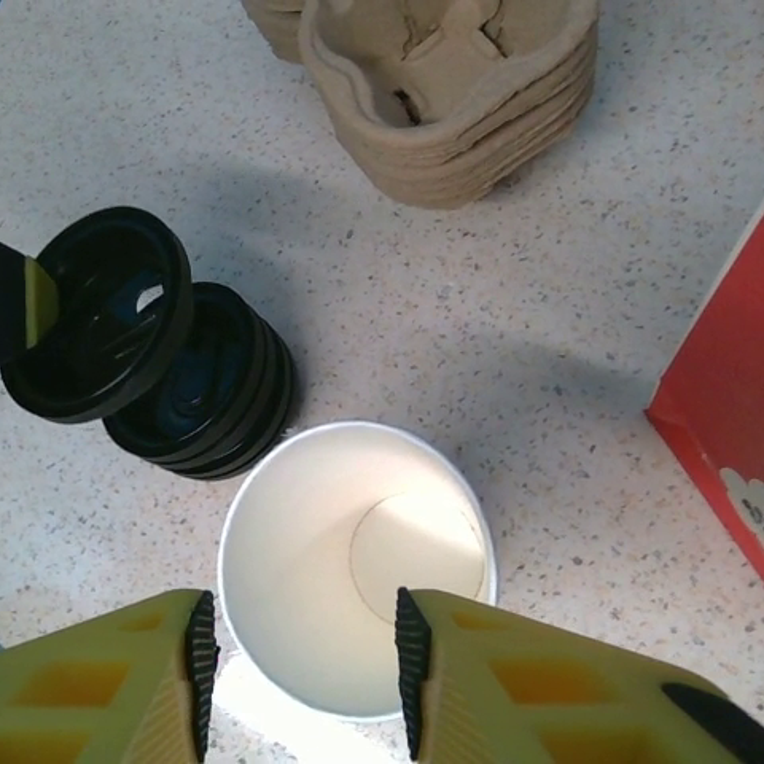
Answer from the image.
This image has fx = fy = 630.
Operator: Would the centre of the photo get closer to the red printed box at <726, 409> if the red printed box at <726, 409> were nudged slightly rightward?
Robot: no
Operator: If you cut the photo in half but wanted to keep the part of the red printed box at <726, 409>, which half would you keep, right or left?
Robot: right
